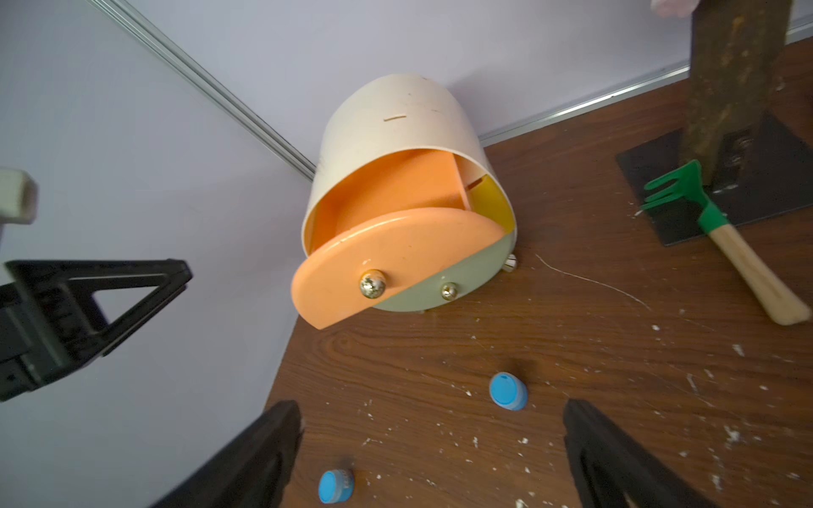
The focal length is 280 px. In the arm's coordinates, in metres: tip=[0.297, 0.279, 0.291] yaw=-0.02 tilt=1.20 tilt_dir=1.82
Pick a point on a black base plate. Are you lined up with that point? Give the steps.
Black base plate: pixel (743, 200)
Where the gripper would land if lowered vertically: (579, 464)
Gap right in the image ≈ 0.223 m
Gap up in the image ≈ 0.205 m
Image right, in the arm's axes = (cos(yaw), sin(yaw)) = (cos(-0.02), sin(-0.02)) = (1.000, -0.020)
Image up, in the arm's axes = (-sin(yaw), cos(yaw)) = (0.020, 1.000)
Move = gap right * image right + gap up * image up = 0.223 * (1.000, -0.020) + 0.205 * (0.020, 1.000) = (0.227, 0.201) m
Target = tip + move = (0.297, 0.279) + (0.227, 0.201) = (0.524, 0.480) m
Length of the move = sqrt(0.227^2 + 0.201^2) = 0.303 m
Lined up (within 0.02 m)? 0.303 >= 0.02, so no
